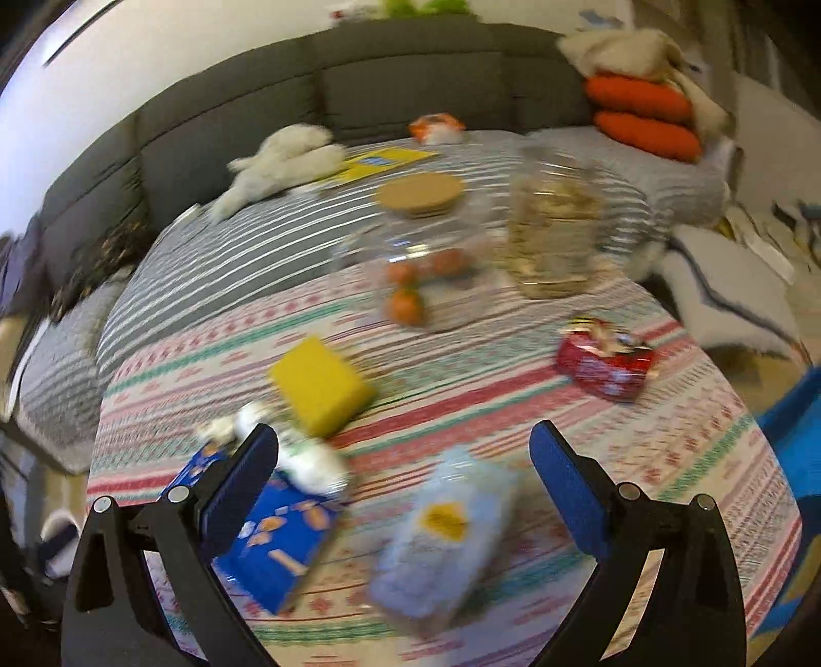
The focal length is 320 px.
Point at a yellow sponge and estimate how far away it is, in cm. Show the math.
Location: (323, 390)
Opposite edges: (292, 409), (346, 363)
Size in pixels = √((346 − 292)² + (409 − 363)²) = 71 px
Actual size ≈ 5.8 cm
Distance from the camera = focal length × actual size ÷ size in pixels = 320 × 5.8 ÷ 71 = 26.1 cm
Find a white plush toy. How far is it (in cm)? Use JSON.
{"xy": [295, 156], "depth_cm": 51.6}
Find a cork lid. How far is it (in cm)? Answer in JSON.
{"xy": [417, 195], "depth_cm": 25.3}
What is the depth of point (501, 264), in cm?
36.8
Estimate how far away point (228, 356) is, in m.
0.330
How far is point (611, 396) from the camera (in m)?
0.216
